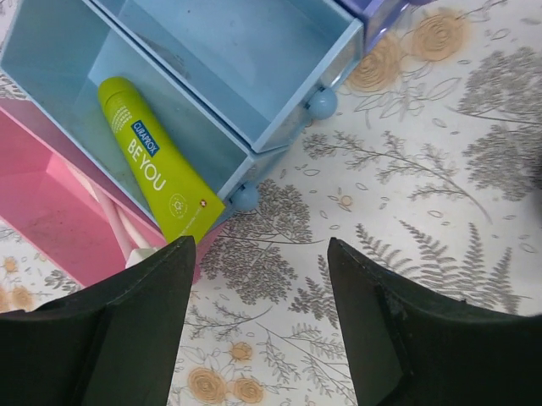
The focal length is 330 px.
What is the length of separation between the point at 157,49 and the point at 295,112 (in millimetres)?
86

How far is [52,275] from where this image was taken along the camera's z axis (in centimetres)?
33.3

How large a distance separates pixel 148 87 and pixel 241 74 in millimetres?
77

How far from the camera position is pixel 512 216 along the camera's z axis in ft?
0.686

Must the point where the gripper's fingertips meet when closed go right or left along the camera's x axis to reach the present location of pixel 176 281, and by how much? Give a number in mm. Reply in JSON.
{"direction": "left", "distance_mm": 31}

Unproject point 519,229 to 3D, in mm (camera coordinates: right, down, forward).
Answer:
(163, 15, 210)

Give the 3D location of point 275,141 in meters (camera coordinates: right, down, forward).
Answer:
(0.006, -0.035, 0.183)

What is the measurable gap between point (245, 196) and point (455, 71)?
15.0 centimetres

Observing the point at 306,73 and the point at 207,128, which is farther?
the point at 207,128

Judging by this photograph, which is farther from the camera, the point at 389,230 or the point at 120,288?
the point at 389,230

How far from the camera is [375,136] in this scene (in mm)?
221

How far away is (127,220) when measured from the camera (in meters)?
0.217

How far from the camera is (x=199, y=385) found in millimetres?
311

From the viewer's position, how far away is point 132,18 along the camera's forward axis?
23.7cm

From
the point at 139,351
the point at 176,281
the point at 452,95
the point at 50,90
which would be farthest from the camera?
the point at 50,90

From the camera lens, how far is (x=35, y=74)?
22.0 centimetres

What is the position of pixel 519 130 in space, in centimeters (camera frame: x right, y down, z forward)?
(15.4, -4.6, 19.8)

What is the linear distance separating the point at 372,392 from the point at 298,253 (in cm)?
16.4

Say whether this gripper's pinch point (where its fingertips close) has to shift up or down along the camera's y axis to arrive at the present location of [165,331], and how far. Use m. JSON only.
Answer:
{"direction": "down", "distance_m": 0.023}

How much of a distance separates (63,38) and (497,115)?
280mm

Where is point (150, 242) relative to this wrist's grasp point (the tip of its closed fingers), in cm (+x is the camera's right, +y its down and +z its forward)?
(-7.3, 0.6, 6.6)

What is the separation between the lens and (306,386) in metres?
0.278

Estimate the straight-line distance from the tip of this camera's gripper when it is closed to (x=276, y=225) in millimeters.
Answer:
106

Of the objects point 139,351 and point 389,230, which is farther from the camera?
point 389,230

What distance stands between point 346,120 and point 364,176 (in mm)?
40

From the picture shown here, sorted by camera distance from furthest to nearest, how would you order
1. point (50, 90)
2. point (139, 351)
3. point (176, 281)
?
point (50, 90) > point (176, 281) > point (139, 351)

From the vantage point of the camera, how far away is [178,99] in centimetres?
24.9
